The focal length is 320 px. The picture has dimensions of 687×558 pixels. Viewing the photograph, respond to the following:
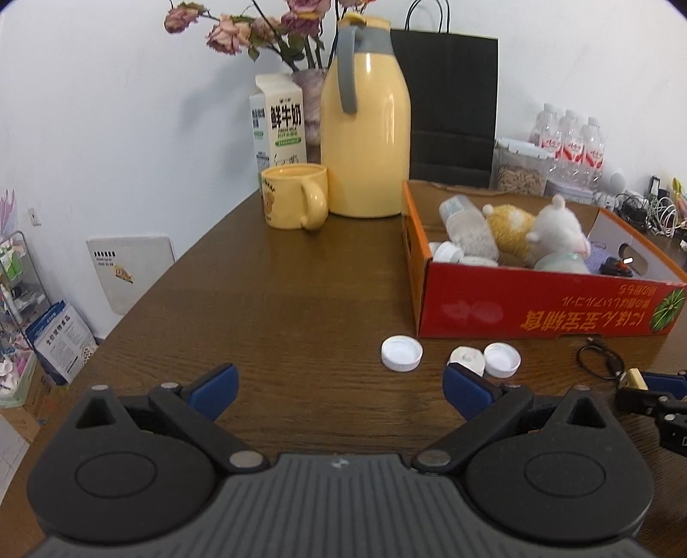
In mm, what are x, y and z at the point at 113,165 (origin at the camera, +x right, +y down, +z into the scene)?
(-685, -363, 733)

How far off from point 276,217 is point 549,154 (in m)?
0.50

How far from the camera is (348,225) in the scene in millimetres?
451

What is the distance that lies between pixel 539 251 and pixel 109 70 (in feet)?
3.52

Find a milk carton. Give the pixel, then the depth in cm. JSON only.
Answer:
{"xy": [279, 125], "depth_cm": 48.3}

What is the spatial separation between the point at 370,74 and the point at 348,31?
0.07 metres

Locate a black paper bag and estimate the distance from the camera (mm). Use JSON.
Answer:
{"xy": [451, 102], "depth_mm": 482}

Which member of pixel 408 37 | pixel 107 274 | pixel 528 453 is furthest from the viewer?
pixel 107 274

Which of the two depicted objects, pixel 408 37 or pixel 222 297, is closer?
pixel 222 297

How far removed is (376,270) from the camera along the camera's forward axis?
0.34 meters

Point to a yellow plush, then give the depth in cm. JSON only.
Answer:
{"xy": [510, 227], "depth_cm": 30.9}

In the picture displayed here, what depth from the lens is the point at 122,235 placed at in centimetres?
86.0

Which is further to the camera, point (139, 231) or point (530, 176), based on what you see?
point (139, 231)

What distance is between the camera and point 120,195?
785 mm

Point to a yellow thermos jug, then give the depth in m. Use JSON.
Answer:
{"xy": [365, 125], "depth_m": 0.398}

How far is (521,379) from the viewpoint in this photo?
0.20m

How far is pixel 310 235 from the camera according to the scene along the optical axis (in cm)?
42.3

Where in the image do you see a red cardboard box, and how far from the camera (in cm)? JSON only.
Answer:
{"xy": [536, 309], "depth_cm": 21.9}

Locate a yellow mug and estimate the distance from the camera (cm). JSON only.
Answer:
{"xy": [294, 198], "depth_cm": 41.3}

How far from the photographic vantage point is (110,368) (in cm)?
21.7

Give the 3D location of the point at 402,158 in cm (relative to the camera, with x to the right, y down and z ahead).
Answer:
(9.2, -19.3, 44.9)

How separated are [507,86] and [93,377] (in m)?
0.83

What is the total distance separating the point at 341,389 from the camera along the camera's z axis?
0.688ft
